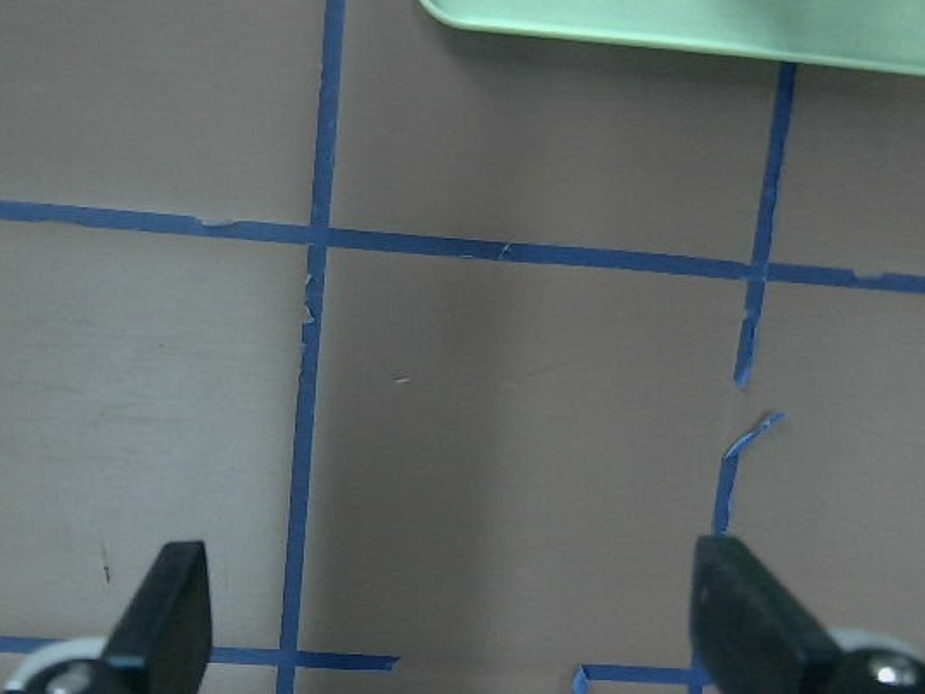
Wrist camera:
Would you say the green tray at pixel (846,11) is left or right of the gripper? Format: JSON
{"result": "right"}
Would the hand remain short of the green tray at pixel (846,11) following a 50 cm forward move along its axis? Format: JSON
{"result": false}
